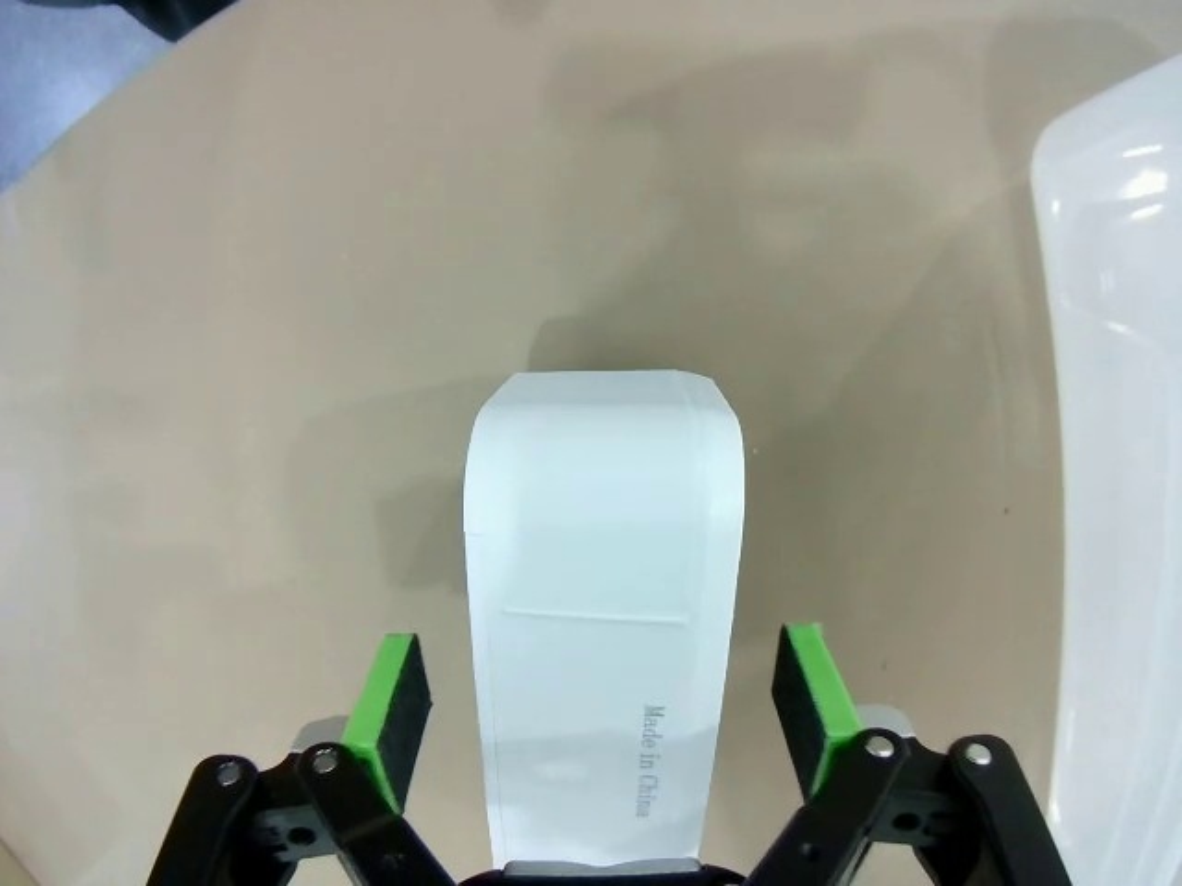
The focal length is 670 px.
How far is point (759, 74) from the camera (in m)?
0.147
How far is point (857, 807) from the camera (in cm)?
8.0
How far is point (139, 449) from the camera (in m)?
0.187
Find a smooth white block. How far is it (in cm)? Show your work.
Pixel: (604, 475)
Opposite edges: (471, 618), (730, 618)
Size in pixels = 730 − 471 = 259 px
Physical size ≈ 4.5 cm
Distance from the camera = focal length × physical size / size in pixels = 670 × 4.5 / 259 = 11.6 cm
